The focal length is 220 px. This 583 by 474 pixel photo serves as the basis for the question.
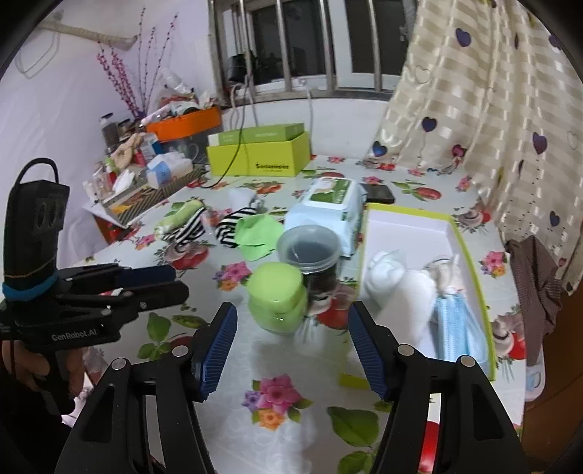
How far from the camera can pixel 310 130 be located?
634mm

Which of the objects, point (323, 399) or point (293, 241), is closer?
point (323, 399)

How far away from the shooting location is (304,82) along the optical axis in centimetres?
57.7

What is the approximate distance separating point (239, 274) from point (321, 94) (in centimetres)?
57.6

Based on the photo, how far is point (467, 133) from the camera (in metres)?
0.381

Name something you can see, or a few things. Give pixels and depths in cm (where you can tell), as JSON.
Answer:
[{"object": "barred window", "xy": [309, 47]}, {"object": "tray", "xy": [413, 238], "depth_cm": 31.9}]

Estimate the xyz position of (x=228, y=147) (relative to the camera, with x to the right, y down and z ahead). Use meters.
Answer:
(-0.171, -0.274, 0.555)

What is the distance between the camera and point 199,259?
33.1cm

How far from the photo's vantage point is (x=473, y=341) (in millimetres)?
138

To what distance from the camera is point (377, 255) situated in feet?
0.807

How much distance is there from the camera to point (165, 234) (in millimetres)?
366

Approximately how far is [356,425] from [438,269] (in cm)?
17.8

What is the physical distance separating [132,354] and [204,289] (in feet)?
0.440

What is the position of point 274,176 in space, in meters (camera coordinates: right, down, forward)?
(-0.043, -0.189, 0.569)

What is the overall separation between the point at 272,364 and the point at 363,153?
0.616m

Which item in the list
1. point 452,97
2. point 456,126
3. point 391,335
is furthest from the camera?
point 456,126

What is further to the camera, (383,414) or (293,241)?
(293,241)

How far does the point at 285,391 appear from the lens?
17.4 centimetres
